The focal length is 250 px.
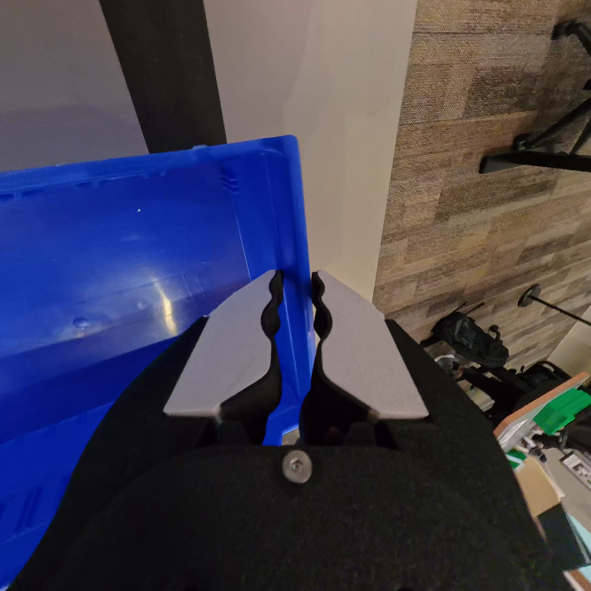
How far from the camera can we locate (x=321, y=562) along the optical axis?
0.038 m

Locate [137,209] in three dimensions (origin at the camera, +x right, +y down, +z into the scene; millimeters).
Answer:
(-103, -56, 162)

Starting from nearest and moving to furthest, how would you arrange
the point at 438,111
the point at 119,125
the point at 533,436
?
the point at 119,125
the point at 438,111
the point at 533,436

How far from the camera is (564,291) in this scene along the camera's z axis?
8.547 feet

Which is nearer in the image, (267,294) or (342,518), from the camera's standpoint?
(342,518)

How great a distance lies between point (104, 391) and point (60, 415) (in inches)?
1.47

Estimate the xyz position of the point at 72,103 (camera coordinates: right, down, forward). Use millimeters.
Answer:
(-116, -100, 129)

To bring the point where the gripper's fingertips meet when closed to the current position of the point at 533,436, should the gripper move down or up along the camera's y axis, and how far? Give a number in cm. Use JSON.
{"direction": "down", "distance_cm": 109.7}

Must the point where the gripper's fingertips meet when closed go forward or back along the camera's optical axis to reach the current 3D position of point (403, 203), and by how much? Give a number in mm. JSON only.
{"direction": "forward", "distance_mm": 1021}

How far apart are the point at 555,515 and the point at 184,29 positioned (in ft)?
8.166

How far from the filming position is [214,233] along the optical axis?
189mm

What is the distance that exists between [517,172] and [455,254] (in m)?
0.510

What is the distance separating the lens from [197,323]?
0.292ft

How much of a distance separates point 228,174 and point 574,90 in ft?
6.437

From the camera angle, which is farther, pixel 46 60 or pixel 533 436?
pixel 533 436

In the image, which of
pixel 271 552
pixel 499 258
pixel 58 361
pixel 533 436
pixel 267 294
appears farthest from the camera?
pixel 533 436

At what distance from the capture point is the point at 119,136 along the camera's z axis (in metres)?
0.143

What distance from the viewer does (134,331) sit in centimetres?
20.1

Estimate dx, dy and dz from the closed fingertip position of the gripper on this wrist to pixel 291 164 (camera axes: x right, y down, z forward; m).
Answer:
(-0.003, -0.042, -0.042)

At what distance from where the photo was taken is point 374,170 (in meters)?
0.217

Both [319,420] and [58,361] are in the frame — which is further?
[58,361]

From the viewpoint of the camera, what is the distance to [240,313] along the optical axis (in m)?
0.094

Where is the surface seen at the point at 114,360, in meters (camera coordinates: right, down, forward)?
(-0.150, 0.054, 0.205)

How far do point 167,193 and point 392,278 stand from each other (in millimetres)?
1406

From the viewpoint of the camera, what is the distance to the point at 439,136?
105.2 cm

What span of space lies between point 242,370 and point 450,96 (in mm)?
1364

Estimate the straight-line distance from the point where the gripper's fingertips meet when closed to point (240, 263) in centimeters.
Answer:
8.3
